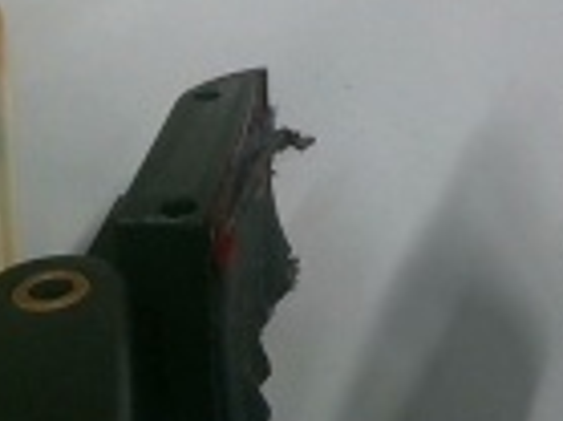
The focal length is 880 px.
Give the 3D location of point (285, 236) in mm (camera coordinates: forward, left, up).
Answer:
(117, -1, -3)

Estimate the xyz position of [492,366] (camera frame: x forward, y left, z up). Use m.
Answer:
(0.114, -0.027, -0.020)

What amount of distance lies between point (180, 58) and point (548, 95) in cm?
5.7

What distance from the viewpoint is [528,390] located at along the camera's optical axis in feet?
0.370

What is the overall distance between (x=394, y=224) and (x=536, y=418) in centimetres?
3.1

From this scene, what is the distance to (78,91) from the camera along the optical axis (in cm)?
12.6

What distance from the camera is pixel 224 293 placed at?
0.076 meters

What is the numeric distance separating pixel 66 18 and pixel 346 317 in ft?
0.200

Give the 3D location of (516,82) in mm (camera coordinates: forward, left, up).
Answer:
(134, -37, 20)

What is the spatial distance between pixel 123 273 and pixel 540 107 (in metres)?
0.081

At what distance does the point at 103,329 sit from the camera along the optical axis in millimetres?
67

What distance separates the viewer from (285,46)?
0.133 metres

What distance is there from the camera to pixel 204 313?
2.93 inches

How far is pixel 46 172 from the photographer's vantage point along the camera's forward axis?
12.1 cm

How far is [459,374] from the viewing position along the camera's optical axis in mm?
113

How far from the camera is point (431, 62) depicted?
0.134m

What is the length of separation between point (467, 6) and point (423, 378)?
62 millimetres

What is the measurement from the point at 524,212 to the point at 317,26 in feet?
0.139
